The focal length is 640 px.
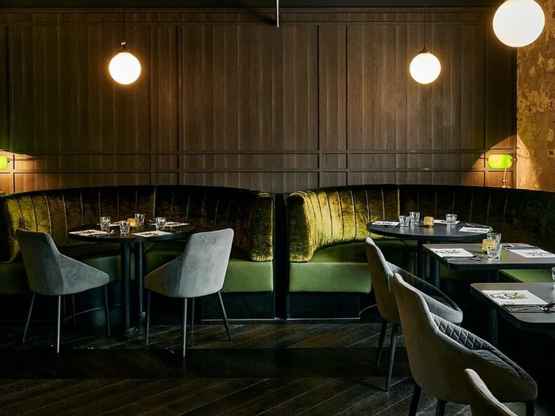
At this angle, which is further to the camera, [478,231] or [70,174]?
[70,174]

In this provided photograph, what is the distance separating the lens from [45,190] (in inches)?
248

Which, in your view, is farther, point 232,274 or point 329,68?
point 329,68

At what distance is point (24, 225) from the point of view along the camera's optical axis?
17.9 feet

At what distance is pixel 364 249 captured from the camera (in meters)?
5.64

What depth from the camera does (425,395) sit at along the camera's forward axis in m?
3.55

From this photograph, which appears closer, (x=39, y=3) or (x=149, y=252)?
(x=149, y=252)

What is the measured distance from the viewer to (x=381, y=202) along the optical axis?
20.6 ft

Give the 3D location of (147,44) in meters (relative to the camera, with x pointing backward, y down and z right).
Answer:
(-6.75, -1.73, -1.38)

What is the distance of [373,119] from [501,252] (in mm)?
3144

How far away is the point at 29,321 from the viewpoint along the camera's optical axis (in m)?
4.71

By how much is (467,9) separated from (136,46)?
11.6ft

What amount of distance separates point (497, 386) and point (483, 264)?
4.01ft

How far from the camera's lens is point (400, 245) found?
577 cm

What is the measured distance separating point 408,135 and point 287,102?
1.35 metres

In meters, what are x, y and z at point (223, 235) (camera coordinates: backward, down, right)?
(-4.35, 0.19, -0.37)

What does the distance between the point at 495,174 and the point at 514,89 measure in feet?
3.02

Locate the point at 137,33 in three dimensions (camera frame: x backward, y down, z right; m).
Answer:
(-6.75, -1.85, -1.48)

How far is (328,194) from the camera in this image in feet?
19.9

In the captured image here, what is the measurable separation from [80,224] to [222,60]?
7.50 ft

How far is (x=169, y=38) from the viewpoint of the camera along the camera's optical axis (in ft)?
22.2
